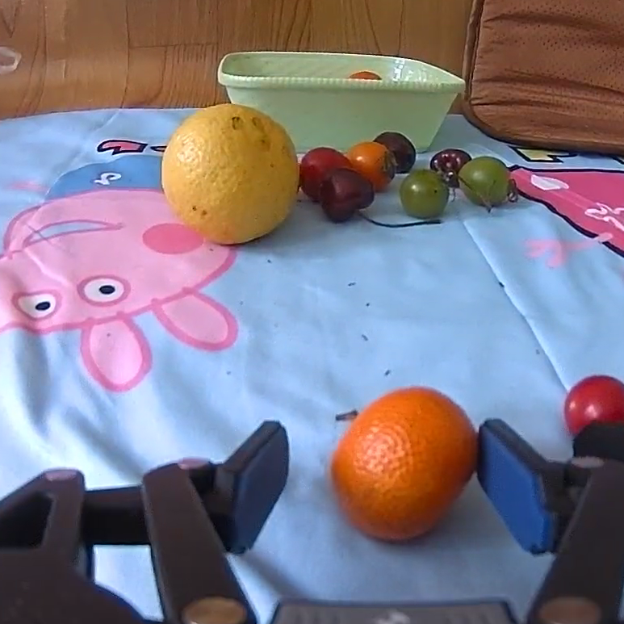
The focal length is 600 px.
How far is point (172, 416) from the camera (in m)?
0.181
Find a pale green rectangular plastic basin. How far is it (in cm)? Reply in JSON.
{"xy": [312, 95], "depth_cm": 36.5}
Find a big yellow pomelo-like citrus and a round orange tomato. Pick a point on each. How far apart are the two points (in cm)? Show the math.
Big yellow pomelo-like citrus: at (226, 161), depth ≈ 24.2 cm
Round orange tomato: at (374, 161), depth ≈ 32.8 cm
Gap across the image ≈ 6.3 cm
Depth gap = 32.8 − 24.2 = 8.6 cm
Distance = √(gap across the image² + depth gap²) = √(6.3² + 8.6²) = 10.7 cm
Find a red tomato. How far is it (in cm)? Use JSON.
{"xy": [599, 397], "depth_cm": 18.2}
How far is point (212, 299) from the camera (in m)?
0.237
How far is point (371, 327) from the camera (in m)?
0.231
